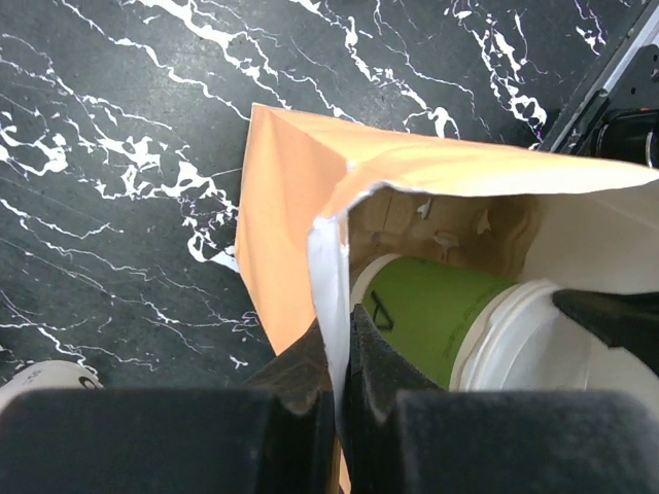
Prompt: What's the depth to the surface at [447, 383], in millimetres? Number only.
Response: 199

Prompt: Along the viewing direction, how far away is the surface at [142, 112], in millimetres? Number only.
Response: 311

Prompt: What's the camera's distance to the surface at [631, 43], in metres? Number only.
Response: 0.42

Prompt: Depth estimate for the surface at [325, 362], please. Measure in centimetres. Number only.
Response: 9

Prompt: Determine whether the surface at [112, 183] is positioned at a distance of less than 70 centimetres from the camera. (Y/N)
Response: Y

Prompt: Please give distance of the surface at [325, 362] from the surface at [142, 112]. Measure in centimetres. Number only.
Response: 28

